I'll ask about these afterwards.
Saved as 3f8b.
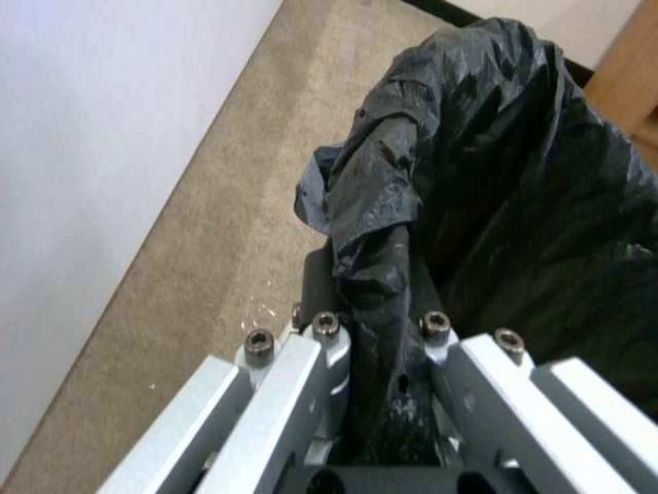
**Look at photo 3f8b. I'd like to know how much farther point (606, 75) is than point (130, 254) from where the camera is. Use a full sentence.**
Along the depth axis, point (606, 75) lies beyond point (130, 254) by 71.0 centimetres.

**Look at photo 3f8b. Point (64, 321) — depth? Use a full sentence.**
The estimated depth of point (64, 321) from the camera is 37.8 centimetres.

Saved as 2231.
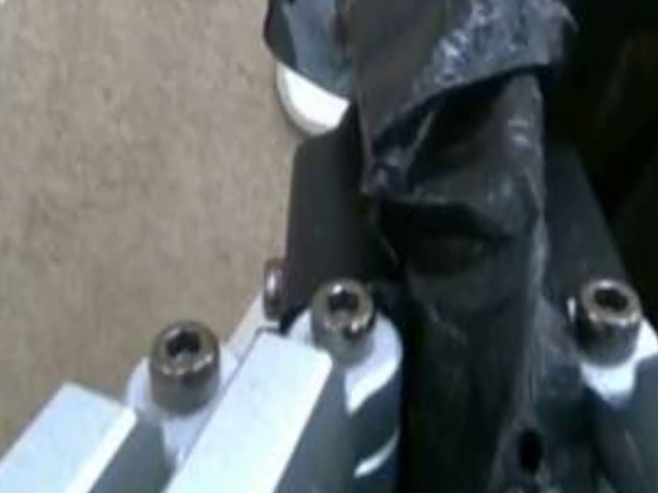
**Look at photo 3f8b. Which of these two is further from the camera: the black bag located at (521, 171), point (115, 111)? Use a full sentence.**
Between the black bag located at (521, 171) and point (115, 111), the more distant from the lens is point (115, 111).

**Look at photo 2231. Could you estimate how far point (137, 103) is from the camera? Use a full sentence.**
Point (137, 103) sits 54.0 centimetres from the camera.

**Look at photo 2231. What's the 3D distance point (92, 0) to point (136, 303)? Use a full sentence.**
The Euclidean distance from point (92, 0) to point (136, 303) measures 17.8 centimetres.

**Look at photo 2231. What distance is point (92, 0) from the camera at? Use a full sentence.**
The range from the camera to point (92, 0) is 55.8 centimetres.

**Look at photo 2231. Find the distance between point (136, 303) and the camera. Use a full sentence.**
Point (136, 303) appears at a camera distance of 48.8 centimetres.

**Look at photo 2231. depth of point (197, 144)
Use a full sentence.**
The distance from the camera to point (197, 144) comes out to 54.3 centimetres.

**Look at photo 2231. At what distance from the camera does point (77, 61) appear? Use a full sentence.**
Measured from the camera, point (77, 61) is 53.6 centimetres away.

